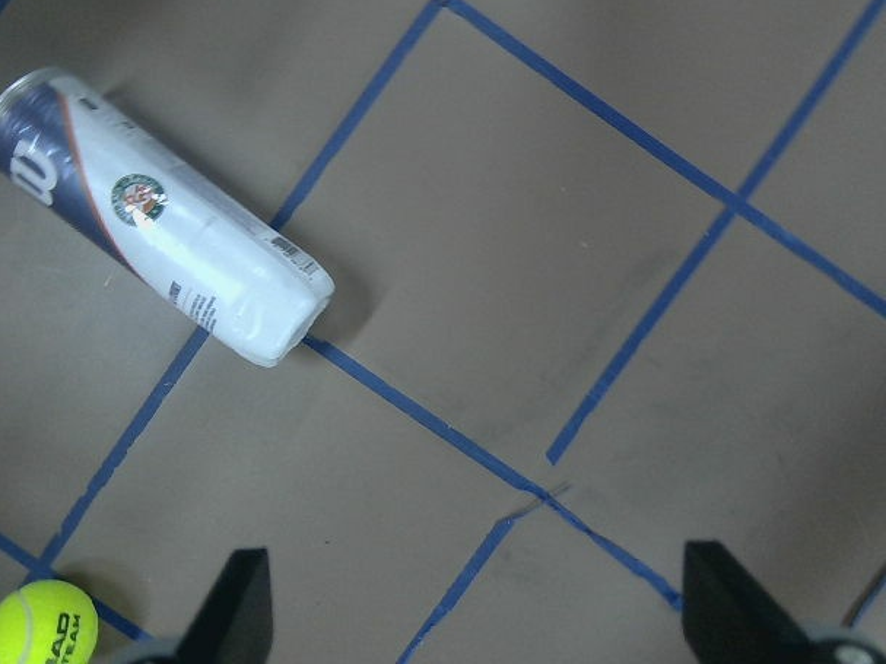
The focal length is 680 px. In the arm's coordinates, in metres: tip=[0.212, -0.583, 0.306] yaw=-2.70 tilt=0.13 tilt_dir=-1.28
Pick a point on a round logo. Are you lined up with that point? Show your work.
Round logo: pixel (137, 197)
Spot straight below the gripper: (436, 410)
Offset right in the image ≈ -0.168 m
Offset up in the image ≈ 0.135 m
Image right, in the arm's axes = (cos(yaw), sin(yaw)) = (cos(-2.70), sin(-2.70)) = (-0.904, -0.427)
Image up, in the arm's axes = (-sin(yaw), cos(yaw)) = (0.427, -0.904)
Move = offset right * image right + offset up * image up = -0.168 * (-0.904, -0.427) + 0.135 * (0.427, -0.904) = (0.210, -0.050) m
Goal = tip + move = (0.212, -0.583) + (0.210, -0.050) = (0.422, -0.633) m
Length of the move = sqrt(0.210^2 + (-0.050)^2) = 0.216 m
Lined up (within 0.02 m)? 0.216 >= 0.02, so no
